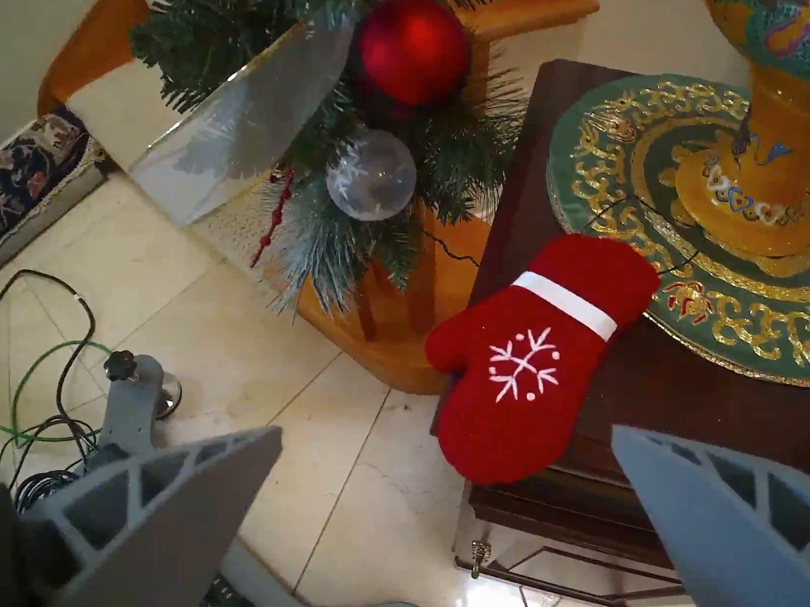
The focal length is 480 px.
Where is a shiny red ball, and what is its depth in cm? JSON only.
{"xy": [413, 42], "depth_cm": 28.4}
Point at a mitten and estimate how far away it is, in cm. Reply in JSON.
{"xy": [528, 347], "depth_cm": 20.8}
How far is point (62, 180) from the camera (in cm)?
119.2
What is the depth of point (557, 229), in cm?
27.3
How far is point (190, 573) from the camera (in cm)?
7.4
